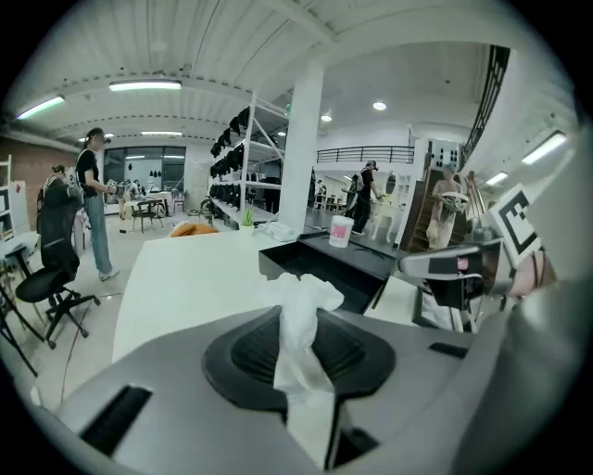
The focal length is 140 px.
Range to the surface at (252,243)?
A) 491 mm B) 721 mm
A)

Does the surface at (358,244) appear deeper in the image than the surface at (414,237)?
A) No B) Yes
A)

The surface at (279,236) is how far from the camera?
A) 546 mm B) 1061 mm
A)

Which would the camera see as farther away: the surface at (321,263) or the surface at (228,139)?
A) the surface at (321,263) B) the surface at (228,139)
B)

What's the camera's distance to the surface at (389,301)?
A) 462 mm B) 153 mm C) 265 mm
C)

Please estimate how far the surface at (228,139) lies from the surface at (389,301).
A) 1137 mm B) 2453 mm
B)

